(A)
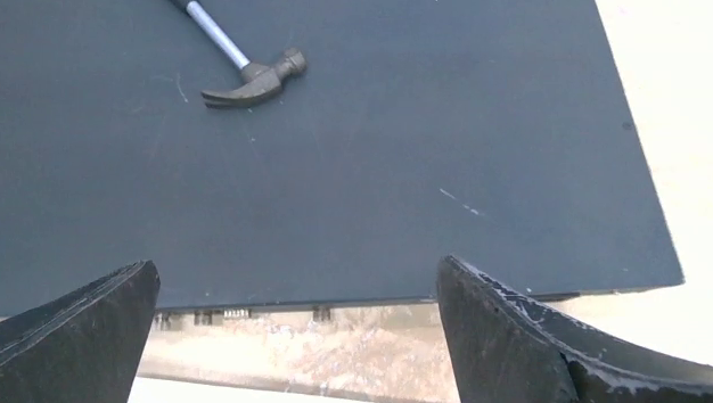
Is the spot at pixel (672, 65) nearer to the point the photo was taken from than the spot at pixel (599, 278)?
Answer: No.
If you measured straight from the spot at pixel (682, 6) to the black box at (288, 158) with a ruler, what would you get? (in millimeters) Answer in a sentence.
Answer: The direct distance between the spot at pixel (682, 6) and the black box at (288, 158) works out to 355 millimeters.
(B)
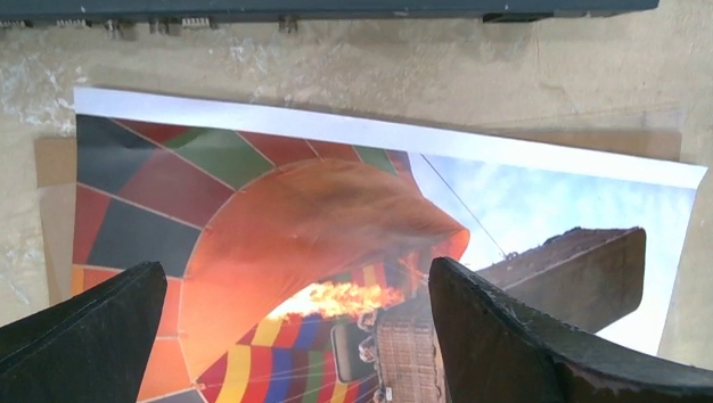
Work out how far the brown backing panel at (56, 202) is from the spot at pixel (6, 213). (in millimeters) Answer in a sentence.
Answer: The segment joining the brown backing panel at (56, 202) and the spot at pixel (6, 213) has a length of 29 millimeters.
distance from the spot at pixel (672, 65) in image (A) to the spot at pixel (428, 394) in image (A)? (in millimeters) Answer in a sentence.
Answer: The distance of the spot at pixel (672, 65) in image (A) from the spot at pixel (428, 394) in image (A) is about 311 millimeters.
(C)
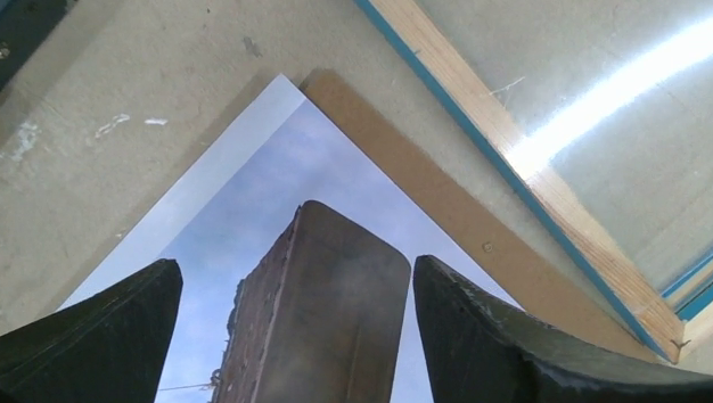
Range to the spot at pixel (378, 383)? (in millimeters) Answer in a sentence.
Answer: The range from the camera to the spot at pixel (378, 383) is 243 millimeters.
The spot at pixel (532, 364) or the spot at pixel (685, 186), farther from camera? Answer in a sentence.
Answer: As for the spot at pixel (532, 364) and the spot at pixel (685, 186), the farther away is the spot at pixel (685, 186).
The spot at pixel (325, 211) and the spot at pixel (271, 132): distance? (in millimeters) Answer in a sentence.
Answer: The Euclidean distance from the spot at pixel (325, 211) to the spot at pixel (271, 132) measures 43 millimeters.
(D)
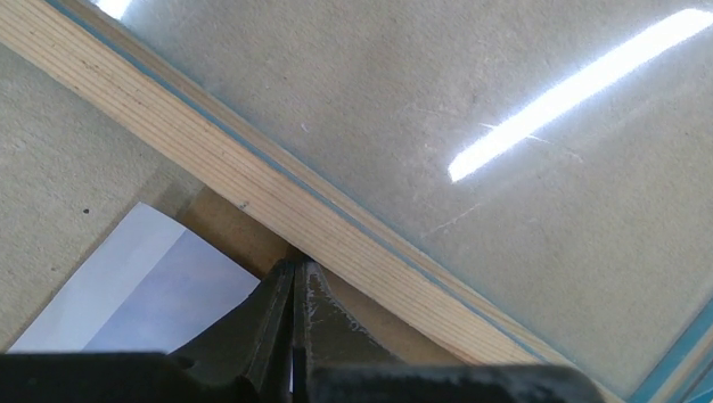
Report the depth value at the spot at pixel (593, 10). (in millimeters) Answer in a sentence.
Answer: From where the picture was taken, the spot at pixel (593, 10) is about 162 millimeters away.
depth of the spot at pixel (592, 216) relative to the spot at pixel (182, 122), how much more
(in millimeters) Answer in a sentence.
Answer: The spot at pixel (592, 216) is farther from the camera than the spot at pixel (182, 122) by 61 millimeters.
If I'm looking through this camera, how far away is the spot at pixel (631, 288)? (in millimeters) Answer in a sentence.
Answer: The spot at pixel (631, 288) is at a depth of 192 millimeters.
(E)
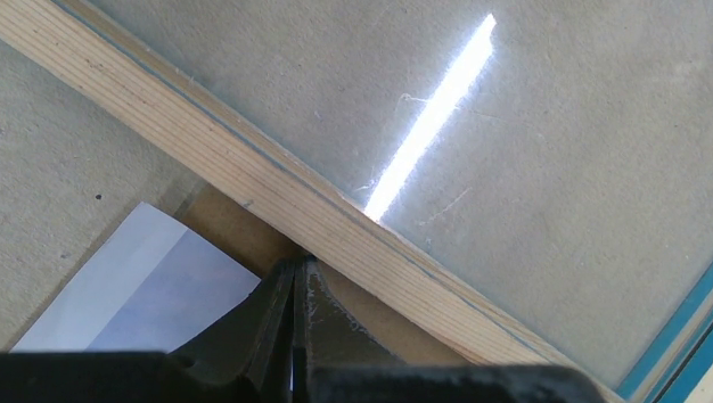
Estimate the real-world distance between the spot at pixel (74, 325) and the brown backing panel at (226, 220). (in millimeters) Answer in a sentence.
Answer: The 3D distance between the spot at pixel (74, 325) and the brown backing panel at (226, 220) comes to 52 millimeters.
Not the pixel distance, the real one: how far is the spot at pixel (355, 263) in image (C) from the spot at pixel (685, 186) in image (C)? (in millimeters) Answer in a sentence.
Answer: As the crow flies, the spot at pixel (355, 263) in image (C) to the spot at pixel (685, 186) in image (C) is 165 millimeters.
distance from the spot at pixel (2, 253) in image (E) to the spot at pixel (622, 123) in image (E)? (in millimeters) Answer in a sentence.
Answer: The 3D distance between the spot at pixel (2, 253) in image (E) and the spot at pixel (622, 123) in image (E) comes to 207 millimeters.
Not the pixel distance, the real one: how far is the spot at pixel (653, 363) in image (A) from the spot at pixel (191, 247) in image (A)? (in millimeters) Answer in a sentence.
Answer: The distance of the spot at pixel (653, 363) in image (A) from the spot at pixel (191, 247) in image (A) is about 230 millimeters.
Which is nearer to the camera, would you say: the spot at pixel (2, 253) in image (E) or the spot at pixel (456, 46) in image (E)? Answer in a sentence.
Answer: Weighing the spot at pixel (2, 253) in image (E) against the spot at pixel (456, 46) in image (E) for camera distance, the nearer is the spot at pixel (2, 253) in image (E).
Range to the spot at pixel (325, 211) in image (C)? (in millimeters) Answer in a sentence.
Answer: Looking through the camera, the spot at pixel (325, 211) in image (C) is about 221 millimeters away.
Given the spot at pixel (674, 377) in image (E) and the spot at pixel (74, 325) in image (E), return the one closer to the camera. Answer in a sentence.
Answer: Of the spot at pixel (674, 377) in image (E) and the spot at pixel (74, 325) in image (E), nearest the camera position is the spot at pixel (74, 325) in image (E).
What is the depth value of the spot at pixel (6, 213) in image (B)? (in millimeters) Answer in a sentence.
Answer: The camera sees the spot at pixel (6, 213) in image (B) at a depth of 264 millimeters.
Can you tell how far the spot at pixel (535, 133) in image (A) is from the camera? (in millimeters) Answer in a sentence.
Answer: The distance between the lens and the spot at pixel (535, 133) in image (A) is 306 millimeters.
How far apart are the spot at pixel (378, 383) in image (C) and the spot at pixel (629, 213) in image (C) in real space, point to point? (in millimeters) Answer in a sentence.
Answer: The real-world distance between the spot at pixel (378, 383) in image (C) and the spot at pixel (629, 213) in image (C) is approximately 147 millimeters.
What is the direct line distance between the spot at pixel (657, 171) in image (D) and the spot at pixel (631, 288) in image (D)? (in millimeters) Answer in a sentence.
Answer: The distance separating the spot at pixel (657, 171) in image (D) and the spot at pixel (631, 288) in image (D) is roughly 45 millimeters.
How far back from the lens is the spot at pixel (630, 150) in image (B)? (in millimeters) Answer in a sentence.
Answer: In camera coordinates, the spot at pixel (630, 150) in image (B) has a depth of 338 millimeters.
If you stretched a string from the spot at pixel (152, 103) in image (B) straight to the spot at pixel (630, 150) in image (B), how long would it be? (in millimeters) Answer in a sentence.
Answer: The spot at pixel (630, 150) in image (B) lies at a distance from the spot at pixel (152, 103) in image (B) of about 307 millimeters.
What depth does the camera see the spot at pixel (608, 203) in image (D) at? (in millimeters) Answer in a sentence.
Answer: The camera's distance to the spot at pixel (608, 203) in image (D) comes out to 181 millimeters.
